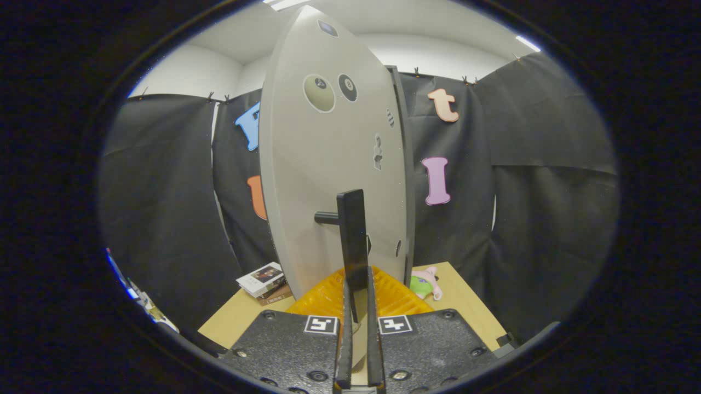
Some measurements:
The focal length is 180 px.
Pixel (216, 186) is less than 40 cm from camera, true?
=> No.
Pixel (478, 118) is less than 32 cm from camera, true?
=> No.
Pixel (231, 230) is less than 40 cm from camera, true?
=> No.
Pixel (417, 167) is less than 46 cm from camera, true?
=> No.
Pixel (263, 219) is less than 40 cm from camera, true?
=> No.
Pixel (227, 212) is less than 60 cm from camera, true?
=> No.
